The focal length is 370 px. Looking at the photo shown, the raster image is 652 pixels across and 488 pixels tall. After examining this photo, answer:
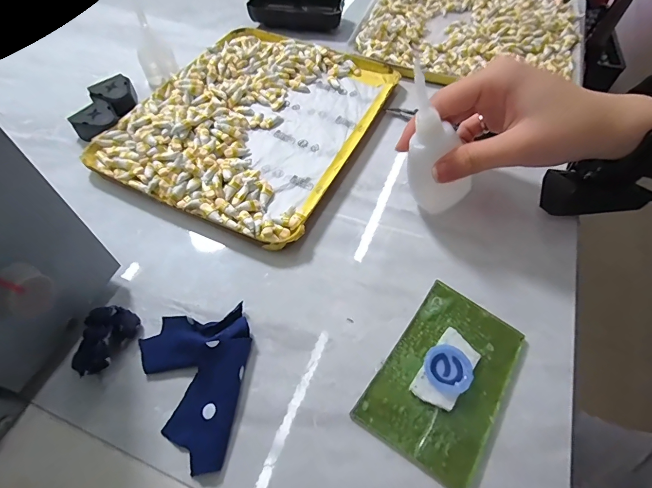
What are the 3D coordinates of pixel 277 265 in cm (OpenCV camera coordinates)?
(-3.5, 1.5, 26.3)

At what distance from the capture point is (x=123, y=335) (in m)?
0.226

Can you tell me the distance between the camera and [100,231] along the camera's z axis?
276mm

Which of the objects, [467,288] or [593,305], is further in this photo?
[593,305]

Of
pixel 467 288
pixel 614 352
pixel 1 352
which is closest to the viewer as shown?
pixel 1 352

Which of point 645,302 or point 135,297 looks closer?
point 135,297

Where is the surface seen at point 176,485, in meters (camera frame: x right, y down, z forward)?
(-0.076, 0.124, 0.189)

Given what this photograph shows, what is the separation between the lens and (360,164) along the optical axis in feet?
1.051

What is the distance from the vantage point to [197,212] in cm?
27.2

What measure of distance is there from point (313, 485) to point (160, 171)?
24.2 cm

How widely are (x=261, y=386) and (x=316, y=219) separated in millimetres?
128

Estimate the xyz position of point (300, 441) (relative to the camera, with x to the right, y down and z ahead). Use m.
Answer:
(-0.014, 0.108, 0.202)

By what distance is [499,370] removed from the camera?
0.221 metres

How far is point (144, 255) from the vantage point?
0.878 feet

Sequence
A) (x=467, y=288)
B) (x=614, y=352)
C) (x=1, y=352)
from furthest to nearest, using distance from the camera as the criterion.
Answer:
1. (x=614, y=352)
2. (x=467, y=288)
3. (x=1, y=352)

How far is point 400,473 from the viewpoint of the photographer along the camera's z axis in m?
0.196

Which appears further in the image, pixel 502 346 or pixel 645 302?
pixel 645 302

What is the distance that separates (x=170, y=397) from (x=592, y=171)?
31.5cm

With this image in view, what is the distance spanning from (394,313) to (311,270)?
65mm

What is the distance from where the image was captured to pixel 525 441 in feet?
0.664

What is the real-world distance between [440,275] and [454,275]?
0.010m

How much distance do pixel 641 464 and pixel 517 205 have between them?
259 mm

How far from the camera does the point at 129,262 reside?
0.264m
